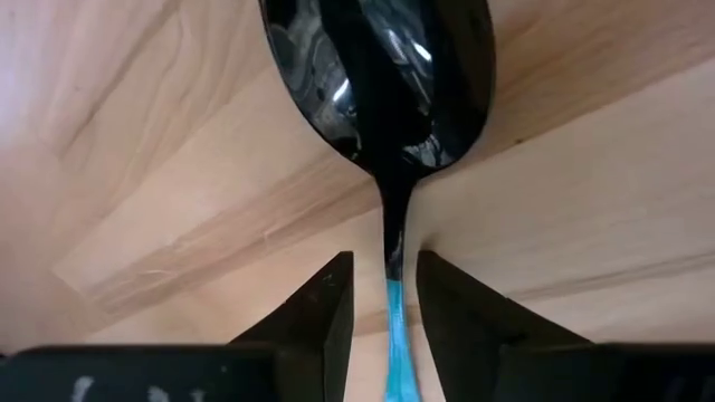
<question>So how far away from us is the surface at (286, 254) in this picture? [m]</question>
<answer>0.125 m</answer>
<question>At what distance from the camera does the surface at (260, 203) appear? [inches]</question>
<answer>4.5 in</answer>
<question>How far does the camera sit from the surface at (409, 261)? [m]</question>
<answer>0.109 m</answer>
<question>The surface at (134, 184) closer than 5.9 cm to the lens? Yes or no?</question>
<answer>no</answer>
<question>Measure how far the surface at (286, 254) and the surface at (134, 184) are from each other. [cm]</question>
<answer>6.2 cm</answer>
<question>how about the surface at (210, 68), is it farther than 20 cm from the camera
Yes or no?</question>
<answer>no</answer>
